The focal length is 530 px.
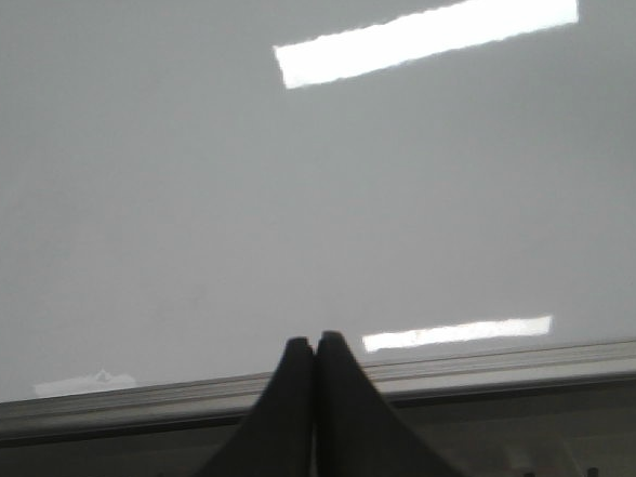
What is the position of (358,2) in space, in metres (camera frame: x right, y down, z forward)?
(0.025, -0.146, 0.327)

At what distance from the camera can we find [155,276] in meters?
0.326

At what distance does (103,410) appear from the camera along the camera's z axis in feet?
1.026

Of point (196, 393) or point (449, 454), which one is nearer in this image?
point (196, 393)

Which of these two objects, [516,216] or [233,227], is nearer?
[516,216]

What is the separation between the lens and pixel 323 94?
1.068 feet

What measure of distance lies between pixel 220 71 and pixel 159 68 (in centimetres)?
4.3

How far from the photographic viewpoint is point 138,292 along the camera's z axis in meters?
0.326

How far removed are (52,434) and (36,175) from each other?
165 mm

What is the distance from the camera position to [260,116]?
33.1cm

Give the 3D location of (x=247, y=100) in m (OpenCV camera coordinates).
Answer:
(-0.045, -0.088, 0.335)

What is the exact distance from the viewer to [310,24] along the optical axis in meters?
0.332

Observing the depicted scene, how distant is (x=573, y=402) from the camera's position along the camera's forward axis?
0.289 metres

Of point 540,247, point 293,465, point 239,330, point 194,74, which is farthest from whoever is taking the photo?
point 194,74

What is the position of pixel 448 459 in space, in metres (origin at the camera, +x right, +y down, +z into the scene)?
(0.085, 0.144, 0.351)

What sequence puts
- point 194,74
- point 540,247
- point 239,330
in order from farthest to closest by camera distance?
point 194,74 → point 239,330 → point 540,247

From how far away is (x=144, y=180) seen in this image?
1.113 ft

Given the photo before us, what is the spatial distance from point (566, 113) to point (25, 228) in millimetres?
340

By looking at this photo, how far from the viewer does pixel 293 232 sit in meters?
0.315

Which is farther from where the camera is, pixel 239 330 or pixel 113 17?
pixel 113 17

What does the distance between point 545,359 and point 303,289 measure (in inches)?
5.31

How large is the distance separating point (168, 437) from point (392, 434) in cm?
27.7

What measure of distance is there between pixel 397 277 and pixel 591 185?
116 millimetres
